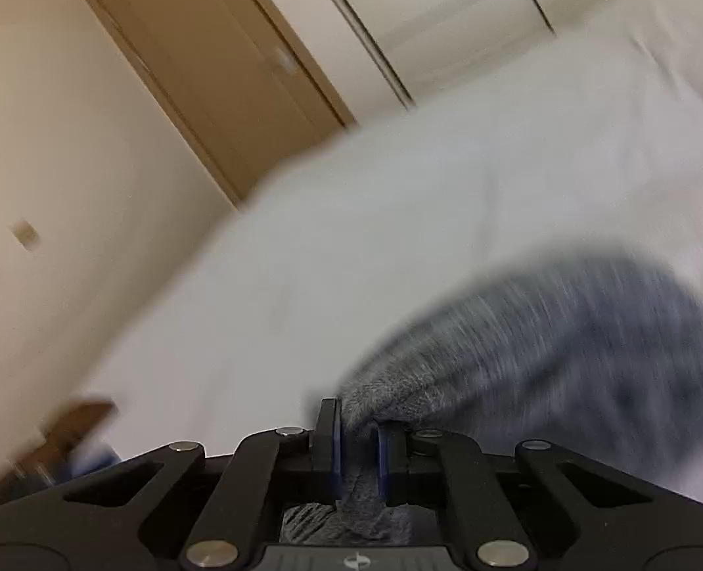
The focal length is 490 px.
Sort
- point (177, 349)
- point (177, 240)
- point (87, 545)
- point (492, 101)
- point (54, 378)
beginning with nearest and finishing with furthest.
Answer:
point (87, 545) → point (177, 349) → point (492, 101) → point (54, 378) → point (177, 240)

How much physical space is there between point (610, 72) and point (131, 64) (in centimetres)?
261.2

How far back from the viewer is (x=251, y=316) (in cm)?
63.1

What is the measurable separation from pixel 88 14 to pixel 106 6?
11.1 cm

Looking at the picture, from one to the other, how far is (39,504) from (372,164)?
89.0cm

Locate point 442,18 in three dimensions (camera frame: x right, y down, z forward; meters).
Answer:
(0.408, -1.227, 1.981)

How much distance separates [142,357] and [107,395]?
0.091 meters

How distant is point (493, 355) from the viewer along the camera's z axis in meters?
0.120

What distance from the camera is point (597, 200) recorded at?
39.6 cm

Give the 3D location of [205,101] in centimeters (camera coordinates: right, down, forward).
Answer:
(-79.6, -100.4, 245.9)

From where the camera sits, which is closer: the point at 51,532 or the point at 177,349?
the point at 51,532

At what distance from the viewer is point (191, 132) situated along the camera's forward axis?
2.589m

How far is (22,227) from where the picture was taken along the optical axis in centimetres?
163.0

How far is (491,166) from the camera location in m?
0.600

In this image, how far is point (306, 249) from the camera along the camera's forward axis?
726mm

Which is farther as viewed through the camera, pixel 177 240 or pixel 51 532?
pixel 177 240

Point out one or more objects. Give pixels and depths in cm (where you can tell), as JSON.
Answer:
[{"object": "grey knit garment", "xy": [548, 353]}, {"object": "white bed", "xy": [430, 194], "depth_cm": 63.6}]

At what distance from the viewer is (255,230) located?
3.175ft
